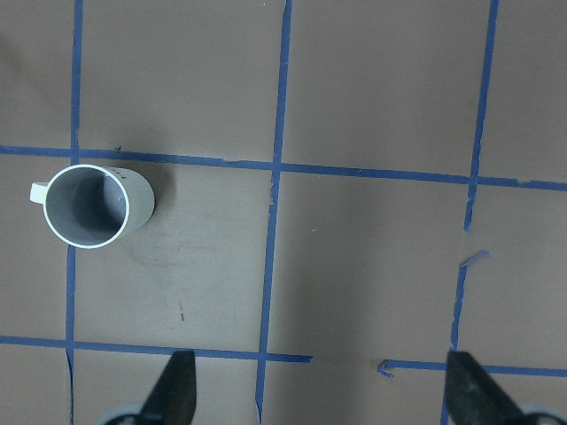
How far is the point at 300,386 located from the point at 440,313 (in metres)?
0.20

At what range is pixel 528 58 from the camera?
0.48 meters

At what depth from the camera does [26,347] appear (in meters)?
0.50

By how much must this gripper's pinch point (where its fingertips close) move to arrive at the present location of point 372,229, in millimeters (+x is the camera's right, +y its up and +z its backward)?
(92, 39, -337)

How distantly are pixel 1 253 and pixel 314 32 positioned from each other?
1.495 ft

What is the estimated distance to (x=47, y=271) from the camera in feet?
1.63

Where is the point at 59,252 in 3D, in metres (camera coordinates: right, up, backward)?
(-0.272, -0.046, -0.494)

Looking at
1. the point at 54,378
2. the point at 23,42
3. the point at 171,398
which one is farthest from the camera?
the point at 54,378

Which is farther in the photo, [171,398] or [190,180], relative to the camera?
[190,180]

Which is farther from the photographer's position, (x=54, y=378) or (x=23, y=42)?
(x=54, y=378)

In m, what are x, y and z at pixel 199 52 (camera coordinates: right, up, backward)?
(-0.099, 0.186, -0.473)

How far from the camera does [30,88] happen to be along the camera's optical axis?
47.4cm

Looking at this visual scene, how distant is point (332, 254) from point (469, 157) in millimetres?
201

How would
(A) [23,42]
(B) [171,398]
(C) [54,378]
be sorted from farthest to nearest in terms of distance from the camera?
(C) [54,378]
(A) [23,42]
(B) [171,398]

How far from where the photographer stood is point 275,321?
506mm

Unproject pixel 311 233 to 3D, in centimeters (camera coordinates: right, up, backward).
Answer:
(3.1, -2.3, -49.6)

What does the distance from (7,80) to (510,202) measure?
61.1cm

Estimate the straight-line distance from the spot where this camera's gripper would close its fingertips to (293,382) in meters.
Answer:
0.39

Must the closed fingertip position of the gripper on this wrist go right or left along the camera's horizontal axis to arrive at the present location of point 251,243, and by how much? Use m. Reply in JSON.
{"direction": "left", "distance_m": 0.054}

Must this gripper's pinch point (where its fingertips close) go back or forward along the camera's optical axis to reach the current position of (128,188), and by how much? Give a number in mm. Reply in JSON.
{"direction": "forward", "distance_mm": 250}

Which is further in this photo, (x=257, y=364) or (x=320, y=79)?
(x=257, y=364)

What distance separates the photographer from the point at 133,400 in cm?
51.3

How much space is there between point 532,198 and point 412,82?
20.3 centimetres

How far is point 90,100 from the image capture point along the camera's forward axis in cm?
47.7

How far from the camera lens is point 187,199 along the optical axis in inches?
19.29

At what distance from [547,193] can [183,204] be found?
0.44 m

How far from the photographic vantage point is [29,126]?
18.82 inches
